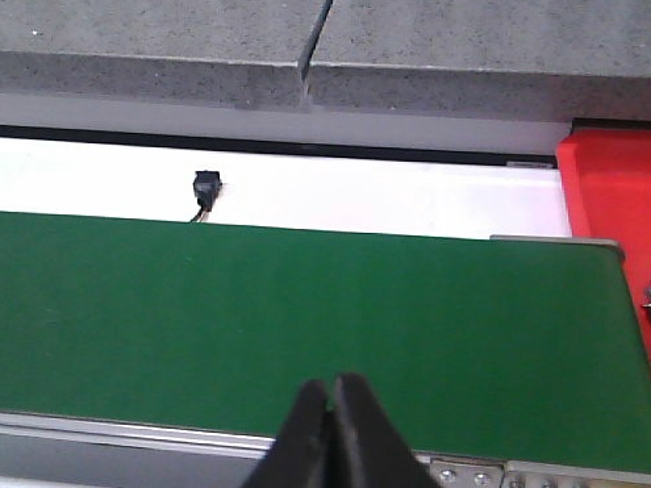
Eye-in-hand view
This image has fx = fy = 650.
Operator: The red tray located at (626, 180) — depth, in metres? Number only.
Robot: 0.539
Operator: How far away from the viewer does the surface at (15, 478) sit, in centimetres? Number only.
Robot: 37.6
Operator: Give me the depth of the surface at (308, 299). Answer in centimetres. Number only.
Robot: 37.1
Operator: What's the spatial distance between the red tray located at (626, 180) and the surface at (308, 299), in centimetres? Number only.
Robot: 32.0
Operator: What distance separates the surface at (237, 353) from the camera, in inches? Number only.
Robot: 13.6
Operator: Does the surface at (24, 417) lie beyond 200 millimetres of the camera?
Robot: Yes
